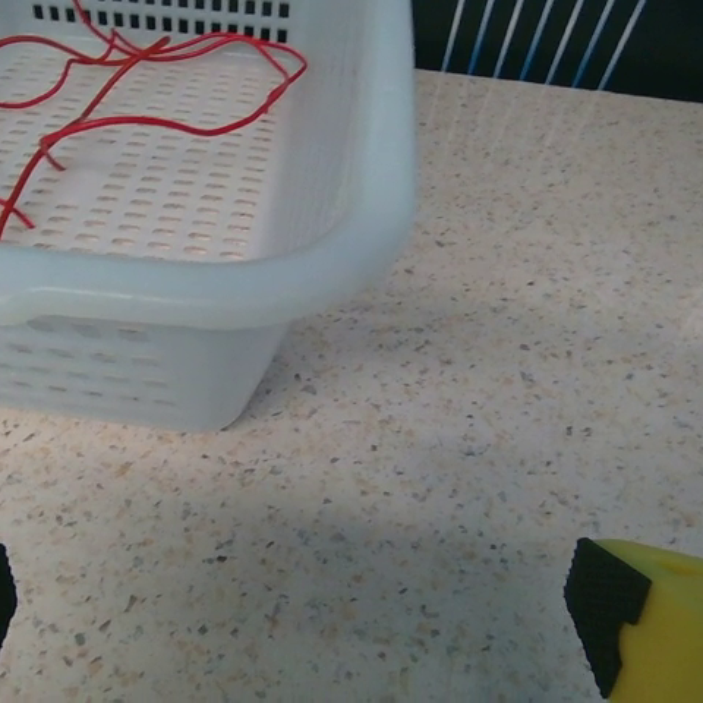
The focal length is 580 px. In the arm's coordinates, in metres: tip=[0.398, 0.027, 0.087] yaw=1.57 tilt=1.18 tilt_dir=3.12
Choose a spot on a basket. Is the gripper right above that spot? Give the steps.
Basket: pixel (142, 308)
Where the gripper would land: (269, 677)
Offset right in the image ≈ -0.025 m
Offset up in the image ≈ 0.032 m
Image right, in the arm's axes = (cos(yaw), sin(yaw)) = (cos(1.57), sin(1.57)) = (0.001, 1.000)
Image up, in the arm's axes = (-sin(yaw), cos(yaw)) = (-1.000, 0.001)
Move = offset right × image right + offset up × image up = -0.025 × (0.001, 1.000) + 0.032 × (-1.000, 0.001) = (-0.032, -0.025) m
Goal = tip + move = (0.398, 0.027) + (-0.032, -0.025) = (0.366, 0.002) m
Length of the move = √((-0.032)² + (-0.025)²) = 0.041 m
Lined up (within 0.02 m)? 0.041 ≥ 0.02, so no
